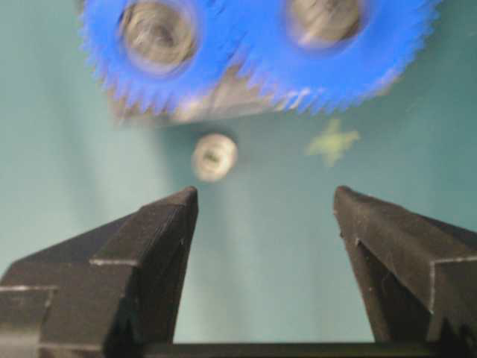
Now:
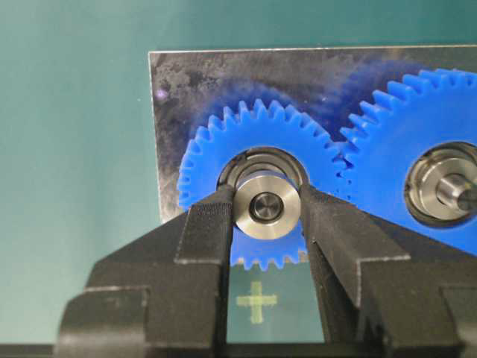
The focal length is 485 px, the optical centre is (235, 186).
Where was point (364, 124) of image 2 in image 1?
out of view
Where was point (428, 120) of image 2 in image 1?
out of view
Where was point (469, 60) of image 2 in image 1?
out of view
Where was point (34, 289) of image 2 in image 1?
[21, 160]
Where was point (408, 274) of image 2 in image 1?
on the gripper
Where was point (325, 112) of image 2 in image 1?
out of view
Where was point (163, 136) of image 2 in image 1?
out of view
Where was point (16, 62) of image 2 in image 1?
out of view
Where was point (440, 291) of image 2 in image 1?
on the gripper
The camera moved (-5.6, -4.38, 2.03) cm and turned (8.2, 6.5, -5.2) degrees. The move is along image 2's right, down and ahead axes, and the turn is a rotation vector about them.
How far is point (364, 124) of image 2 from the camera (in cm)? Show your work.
In image 1: out of view, so can't triangulate
Estimated depth ≈ 17.7 cm
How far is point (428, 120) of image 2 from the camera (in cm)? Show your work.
In image 1: out of view, so can't triangulate
Estimated depth ≈ 17.6 cm
